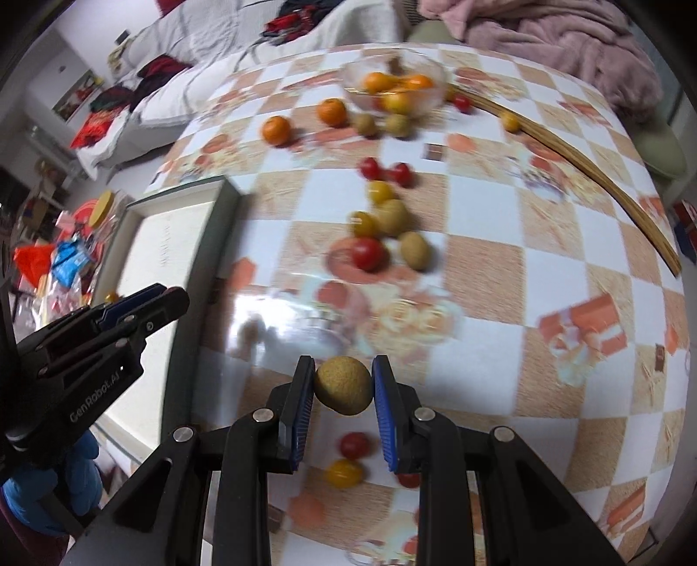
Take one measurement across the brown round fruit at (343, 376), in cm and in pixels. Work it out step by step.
Real size ≈ 2.5 cm
Edge pixels: (343, 355), (343, 415)
Apparent size = 415 - 355 = 60 px
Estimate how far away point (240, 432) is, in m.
0.07
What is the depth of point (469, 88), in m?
0.25
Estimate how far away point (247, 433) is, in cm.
6.6
